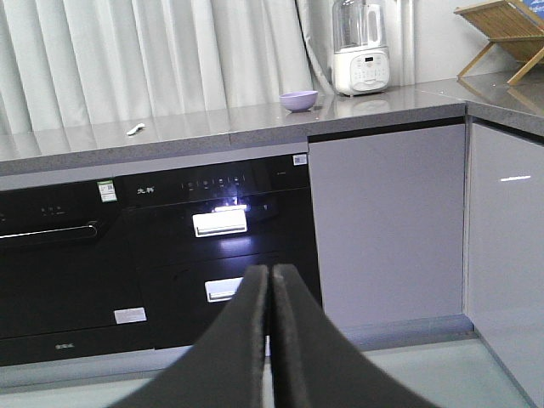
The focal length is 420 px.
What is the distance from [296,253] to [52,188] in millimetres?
771

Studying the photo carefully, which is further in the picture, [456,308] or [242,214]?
[456,308]

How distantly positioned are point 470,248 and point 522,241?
31.1cm

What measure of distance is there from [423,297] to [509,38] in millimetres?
966

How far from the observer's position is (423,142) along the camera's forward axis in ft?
4.112

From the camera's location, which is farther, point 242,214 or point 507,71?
point 507,71

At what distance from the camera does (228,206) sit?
1315mm

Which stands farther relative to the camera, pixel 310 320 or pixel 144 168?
pixel 144 168

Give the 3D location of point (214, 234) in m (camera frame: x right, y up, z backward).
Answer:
(-0.182, -0.141, -1.344)

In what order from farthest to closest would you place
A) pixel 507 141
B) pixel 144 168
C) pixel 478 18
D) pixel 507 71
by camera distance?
pixel 507 71, pixel 478 18, pixel 144 168, pixel 507 141

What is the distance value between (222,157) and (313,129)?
28.0cm

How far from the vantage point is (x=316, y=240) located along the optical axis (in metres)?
1.358

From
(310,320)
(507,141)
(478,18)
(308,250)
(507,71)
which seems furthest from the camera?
(507,71)

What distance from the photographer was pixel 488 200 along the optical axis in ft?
3.866

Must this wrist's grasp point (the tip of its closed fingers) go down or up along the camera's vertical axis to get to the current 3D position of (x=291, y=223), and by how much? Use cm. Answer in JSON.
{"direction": "down", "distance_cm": 7.6}

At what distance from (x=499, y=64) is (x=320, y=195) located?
107.5 cm

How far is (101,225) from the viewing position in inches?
52.04

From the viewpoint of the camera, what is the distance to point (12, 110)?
6.040 ft

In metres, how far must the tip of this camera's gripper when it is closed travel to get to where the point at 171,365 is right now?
0.054

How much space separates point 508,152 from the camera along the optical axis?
104.5 centimetres

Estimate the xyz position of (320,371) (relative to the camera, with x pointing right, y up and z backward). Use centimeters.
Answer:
(0.8, -3.0, -6.9)

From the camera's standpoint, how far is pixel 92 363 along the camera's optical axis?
4.900 ft

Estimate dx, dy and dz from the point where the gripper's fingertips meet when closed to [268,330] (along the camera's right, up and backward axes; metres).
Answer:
(-0.001, -0.003, 0.020)

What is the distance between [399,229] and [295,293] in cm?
131.4

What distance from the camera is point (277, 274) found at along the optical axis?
4.32 inches

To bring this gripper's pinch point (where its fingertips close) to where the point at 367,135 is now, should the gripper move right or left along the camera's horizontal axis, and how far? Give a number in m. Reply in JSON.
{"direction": "right", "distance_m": 0.279}

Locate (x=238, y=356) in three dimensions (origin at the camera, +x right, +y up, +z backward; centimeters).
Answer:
(-0.6, -2.9, -7.3)
